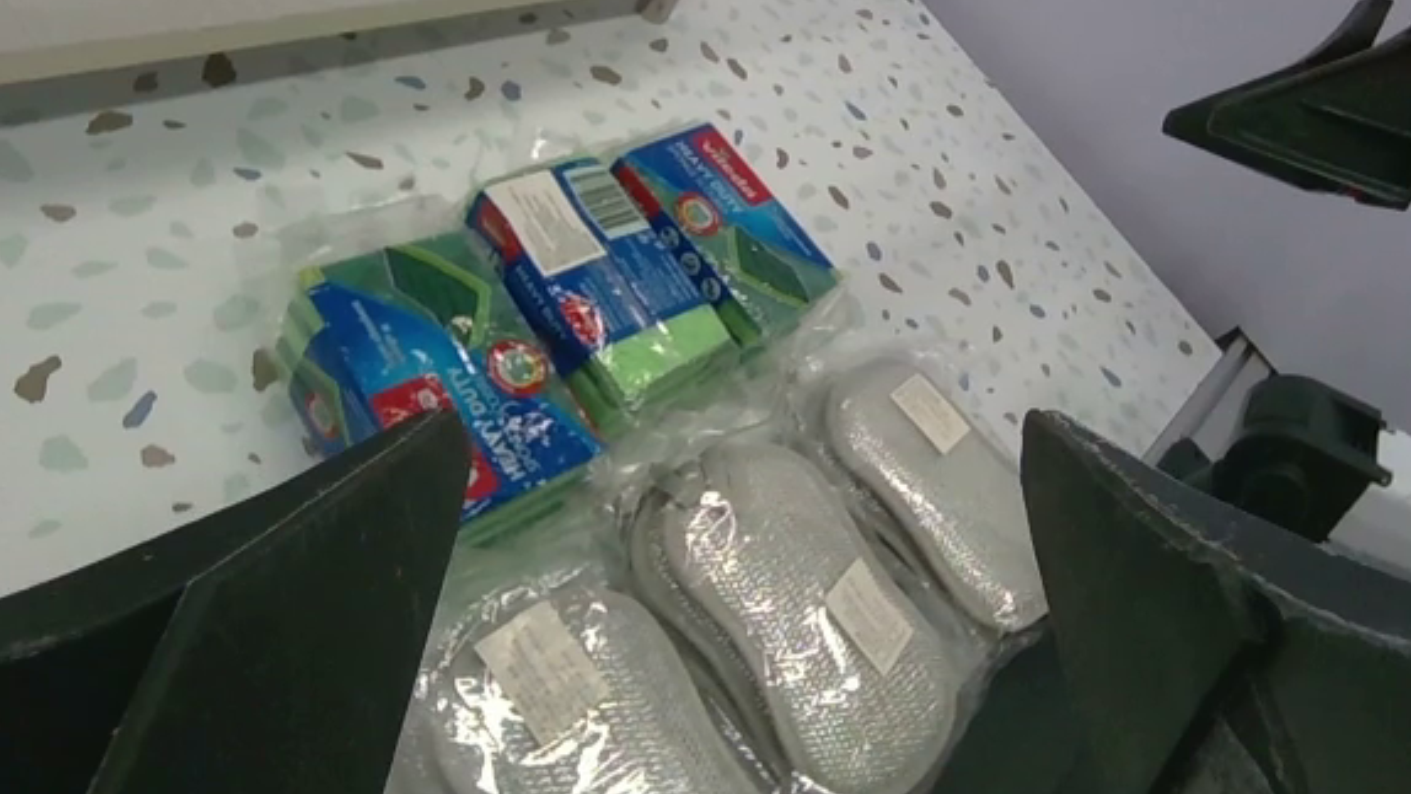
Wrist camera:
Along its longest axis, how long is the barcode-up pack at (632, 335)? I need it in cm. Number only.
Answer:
11.9
